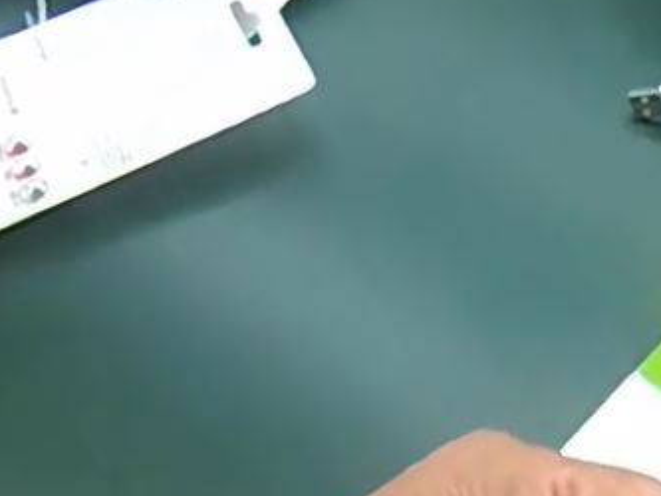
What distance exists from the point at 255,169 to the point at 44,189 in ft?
0.272

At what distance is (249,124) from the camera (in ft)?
1.516

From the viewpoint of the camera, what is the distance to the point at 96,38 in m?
0.502

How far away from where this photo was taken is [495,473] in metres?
0.239

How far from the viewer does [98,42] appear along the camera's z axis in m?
0.502

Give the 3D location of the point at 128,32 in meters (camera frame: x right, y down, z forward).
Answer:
(-0.087, -0.093, 0.500)

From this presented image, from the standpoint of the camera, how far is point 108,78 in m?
0.486

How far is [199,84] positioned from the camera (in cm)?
46.9

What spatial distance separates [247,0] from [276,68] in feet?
0.159

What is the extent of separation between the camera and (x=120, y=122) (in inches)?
18.52

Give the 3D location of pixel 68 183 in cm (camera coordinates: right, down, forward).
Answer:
(-10.3, -2.6, 46.1)

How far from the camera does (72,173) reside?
0.463 metres

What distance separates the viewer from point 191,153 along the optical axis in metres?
0.462

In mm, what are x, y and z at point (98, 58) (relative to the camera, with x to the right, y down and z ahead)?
(-99, -81, 497)
